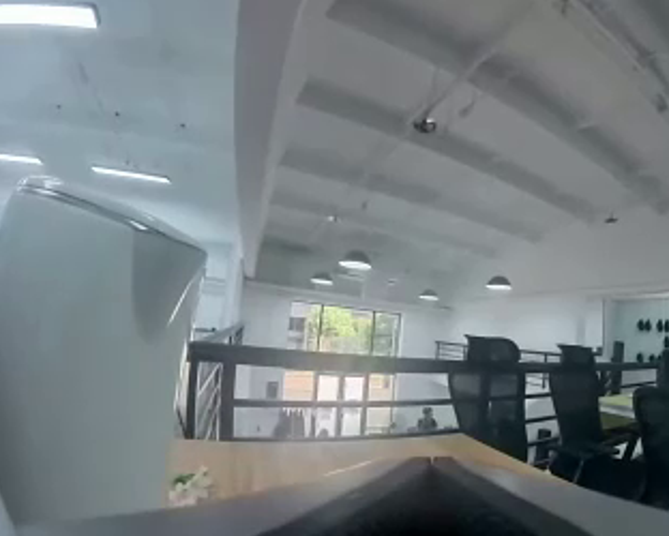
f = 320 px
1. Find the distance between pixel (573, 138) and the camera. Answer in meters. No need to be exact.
Roughly 2.9 metres.
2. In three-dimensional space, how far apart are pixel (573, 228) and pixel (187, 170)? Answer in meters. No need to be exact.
Roughly 7.1 metres.
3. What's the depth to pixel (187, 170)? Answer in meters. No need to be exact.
Roughly 5.6 metres.
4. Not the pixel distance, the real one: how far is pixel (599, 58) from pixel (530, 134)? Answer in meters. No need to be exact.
Roughly 1.4 metres.
